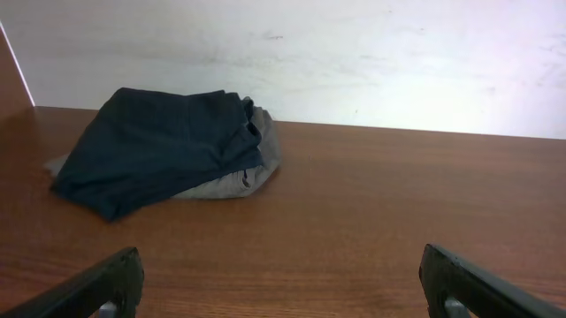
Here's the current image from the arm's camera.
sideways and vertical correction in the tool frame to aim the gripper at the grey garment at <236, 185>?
It's 6.0 centimetres left and 11.9 centimetres down in the gripper's frame.

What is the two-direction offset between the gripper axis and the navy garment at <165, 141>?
You'd move 16.4 centimetres left and 8.1 centimetres down.

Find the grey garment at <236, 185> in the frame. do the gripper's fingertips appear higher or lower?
The gripper's fingertips are lower in the frame.

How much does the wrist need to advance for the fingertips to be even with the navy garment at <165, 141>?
Looks like 29.8 centimetres.

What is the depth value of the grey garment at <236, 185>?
36.9 centimetres, roughly.

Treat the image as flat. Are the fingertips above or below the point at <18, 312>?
The fingertips appear above the point at <18, 312> in the image.

